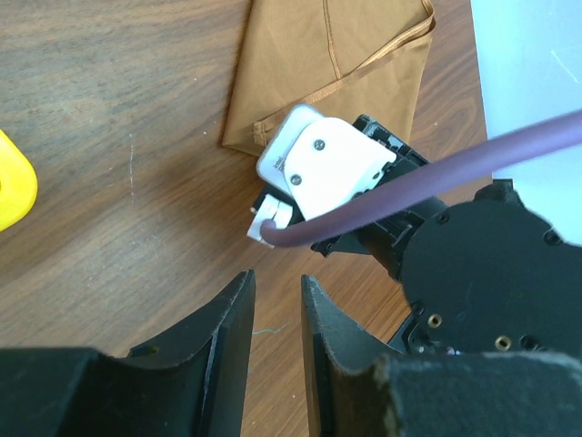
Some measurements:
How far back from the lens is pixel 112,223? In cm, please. 22.6 cm
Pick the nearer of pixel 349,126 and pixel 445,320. pixel 445,320
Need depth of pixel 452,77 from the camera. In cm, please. 48.8 cm
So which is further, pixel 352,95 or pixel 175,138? pixel 352,95
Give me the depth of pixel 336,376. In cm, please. 4.2 cm
